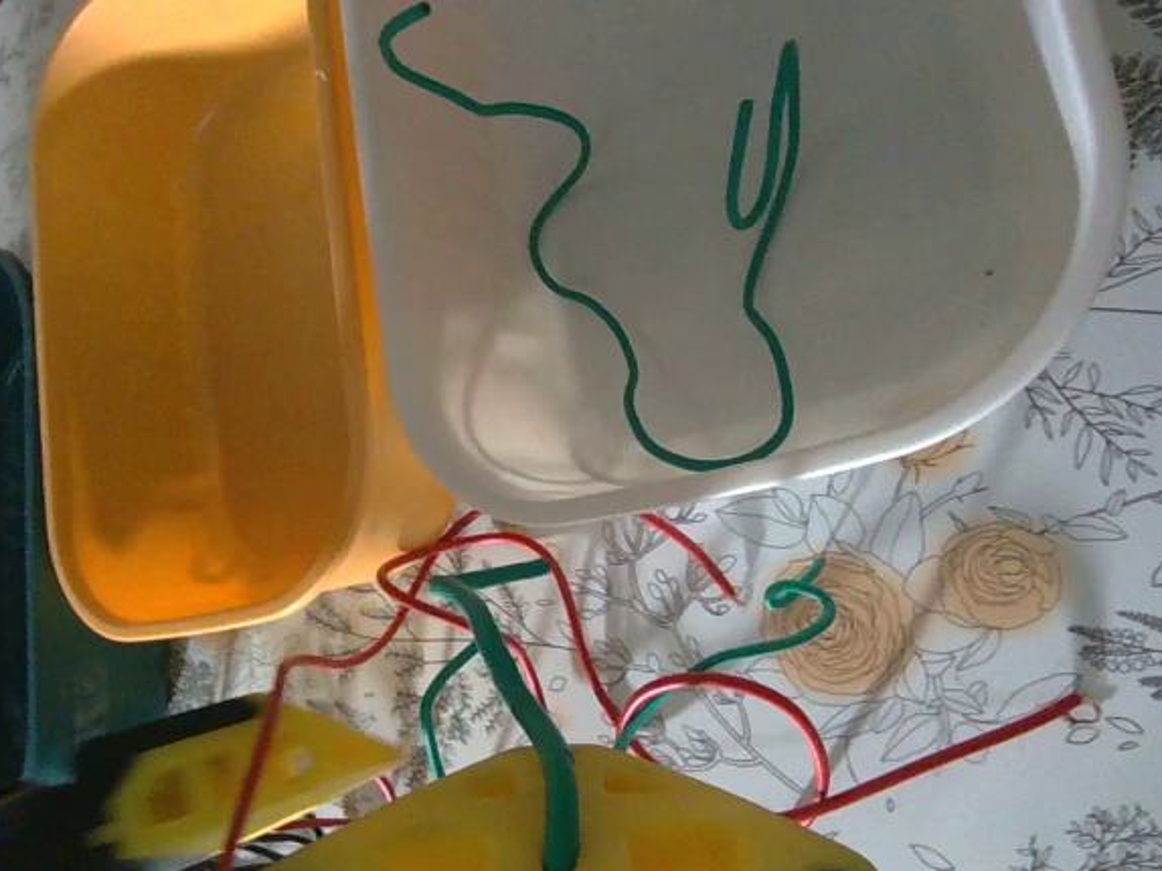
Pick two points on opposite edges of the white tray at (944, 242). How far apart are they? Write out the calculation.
Actual span ≈ 16.4 cm
Opposite edges: (375, 262), (1106, 262)
Span in the image = 1106 - 375 = 731 px
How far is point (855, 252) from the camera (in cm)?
21.0
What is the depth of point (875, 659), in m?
0.205
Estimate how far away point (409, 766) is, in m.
0.283
